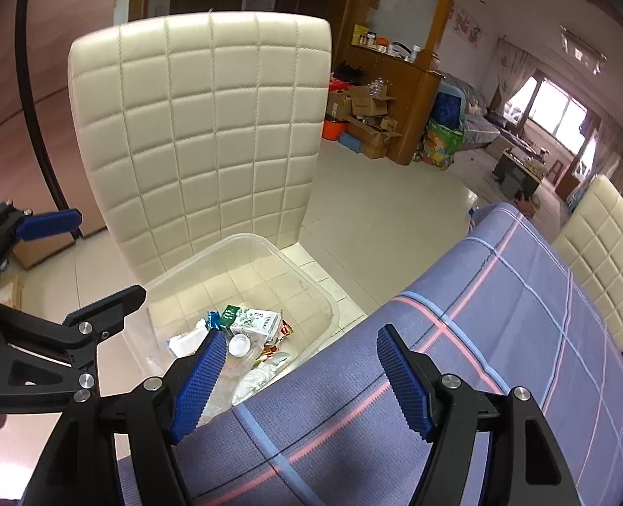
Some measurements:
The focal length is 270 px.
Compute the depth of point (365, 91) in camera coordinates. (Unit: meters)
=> About 1.752 meters from the camera.
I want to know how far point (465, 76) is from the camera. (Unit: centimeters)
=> 323.4 centimeters from the camera.
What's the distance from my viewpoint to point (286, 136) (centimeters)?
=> Roughly 40.9 centimeters.
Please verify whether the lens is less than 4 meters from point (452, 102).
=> yes
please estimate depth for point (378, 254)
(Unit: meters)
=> 1.356 meters.
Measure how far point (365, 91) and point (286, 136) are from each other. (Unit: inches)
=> Close to 69.8 inches.
